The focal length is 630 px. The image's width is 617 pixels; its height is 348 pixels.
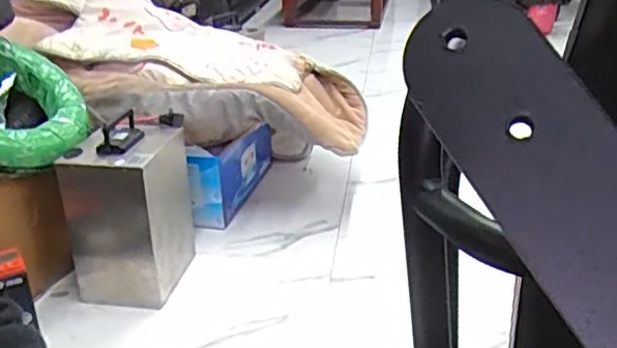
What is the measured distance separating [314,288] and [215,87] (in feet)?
1.63

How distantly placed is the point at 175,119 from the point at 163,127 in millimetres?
31

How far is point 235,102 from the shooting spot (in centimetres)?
140.2

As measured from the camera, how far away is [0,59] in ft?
4.20

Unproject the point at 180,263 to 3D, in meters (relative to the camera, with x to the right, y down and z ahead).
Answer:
(-0.277, 0.194, 1.371)

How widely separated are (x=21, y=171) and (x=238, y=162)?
620mm

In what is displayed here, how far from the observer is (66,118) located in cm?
123.7

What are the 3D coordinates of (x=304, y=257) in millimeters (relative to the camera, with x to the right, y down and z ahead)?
(-8, 187, 1416)

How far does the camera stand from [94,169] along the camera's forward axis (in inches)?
46.26

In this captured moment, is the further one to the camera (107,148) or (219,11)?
(219,11)

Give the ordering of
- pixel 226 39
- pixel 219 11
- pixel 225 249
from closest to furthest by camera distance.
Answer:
1. pixel 225 249
2. pixel 226 39
3. pixel 219 11

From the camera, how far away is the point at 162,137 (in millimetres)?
1285

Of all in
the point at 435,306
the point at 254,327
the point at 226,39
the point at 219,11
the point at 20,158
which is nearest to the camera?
the point at 435,306

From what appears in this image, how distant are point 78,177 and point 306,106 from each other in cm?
55.6

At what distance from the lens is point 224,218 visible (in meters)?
1.52

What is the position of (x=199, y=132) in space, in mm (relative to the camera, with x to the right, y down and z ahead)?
(-241, -93, 1397)

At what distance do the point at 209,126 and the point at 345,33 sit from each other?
1.57 meters

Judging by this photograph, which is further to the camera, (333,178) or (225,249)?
(333,178)

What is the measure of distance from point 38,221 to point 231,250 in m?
0.42

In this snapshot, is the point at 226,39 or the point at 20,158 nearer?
the point at 20,158

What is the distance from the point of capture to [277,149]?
1799 mm

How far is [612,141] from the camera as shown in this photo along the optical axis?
12.6 cm

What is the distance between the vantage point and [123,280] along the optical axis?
127.0cm
